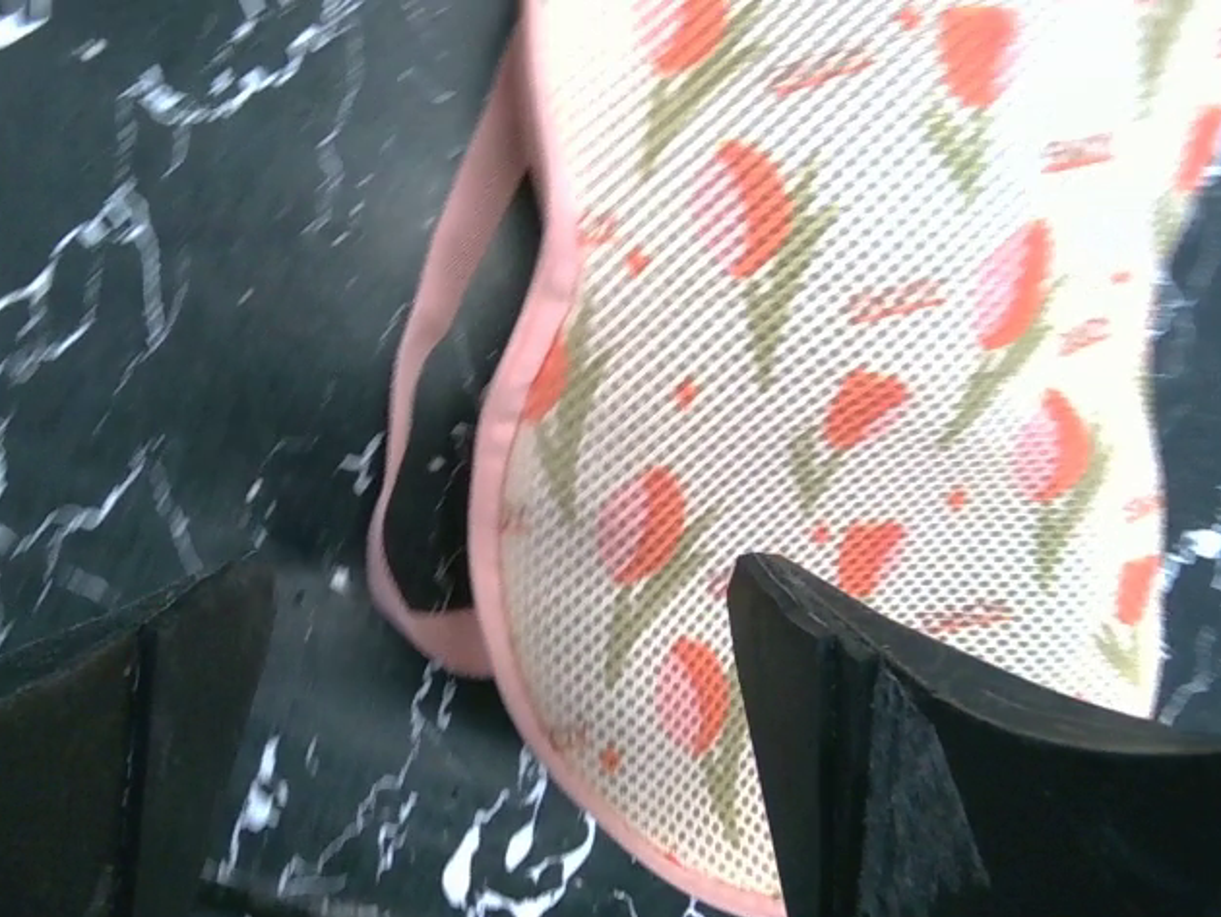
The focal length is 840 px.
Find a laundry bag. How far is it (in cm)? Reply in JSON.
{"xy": [847, 388], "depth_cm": 19.5}
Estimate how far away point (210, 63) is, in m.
0.215
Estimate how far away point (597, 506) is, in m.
0.197
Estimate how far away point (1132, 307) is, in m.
0.216
